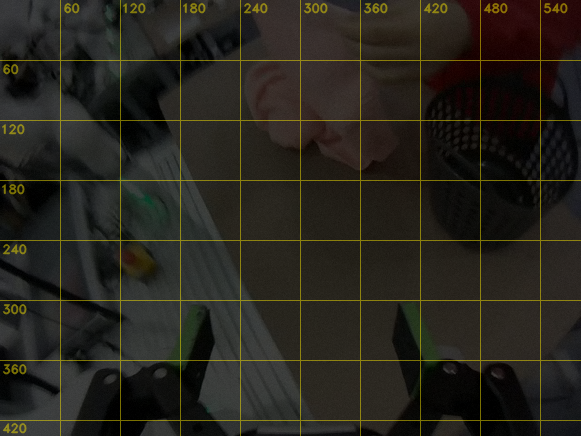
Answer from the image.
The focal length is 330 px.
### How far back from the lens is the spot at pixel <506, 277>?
47.6cm

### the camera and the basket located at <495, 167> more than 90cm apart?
no

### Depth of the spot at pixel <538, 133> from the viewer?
43.2cm

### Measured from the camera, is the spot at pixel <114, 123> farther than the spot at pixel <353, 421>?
yes

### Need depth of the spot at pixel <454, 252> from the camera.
52.2cm

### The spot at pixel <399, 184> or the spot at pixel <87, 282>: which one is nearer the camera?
the spot at pixel <399, 184>

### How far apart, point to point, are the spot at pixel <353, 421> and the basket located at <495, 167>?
52.6cm

